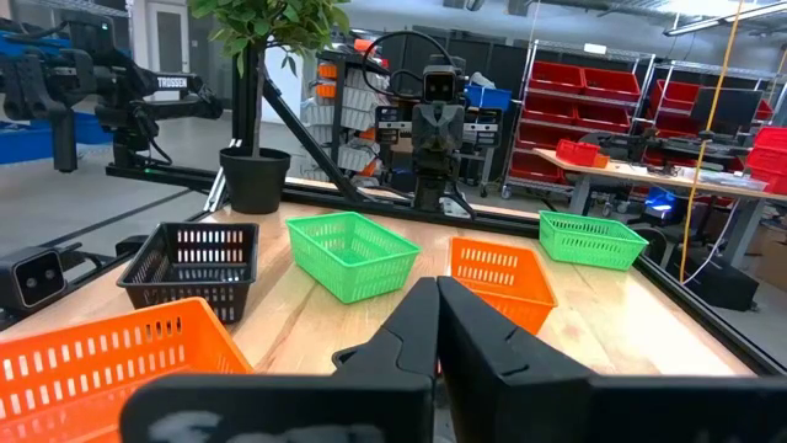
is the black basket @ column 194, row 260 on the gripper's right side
No.

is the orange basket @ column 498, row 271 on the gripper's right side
Yes.

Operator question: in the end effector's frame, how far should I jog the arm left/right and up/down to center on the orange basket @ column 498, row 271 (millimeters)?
126 mm right, 187 mm down.

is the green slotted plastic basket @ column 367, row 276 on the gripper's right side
No.

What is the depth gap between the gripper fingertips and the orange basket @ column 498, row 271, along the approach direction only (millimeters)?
378 mm.

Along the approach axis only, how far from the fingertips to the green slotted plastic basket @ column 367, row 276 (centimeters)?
29.3 cm.

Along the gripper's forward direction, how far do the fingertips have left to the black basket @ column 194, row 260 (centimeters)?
33.6 cm.

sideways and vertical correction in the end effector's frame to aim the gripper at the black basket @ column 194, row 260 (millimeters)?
252 mm left, 152 mm down.

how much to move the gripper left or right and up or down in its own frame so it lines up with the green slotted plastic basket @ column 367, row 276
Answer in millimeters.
41 mm left, 150 mm down.

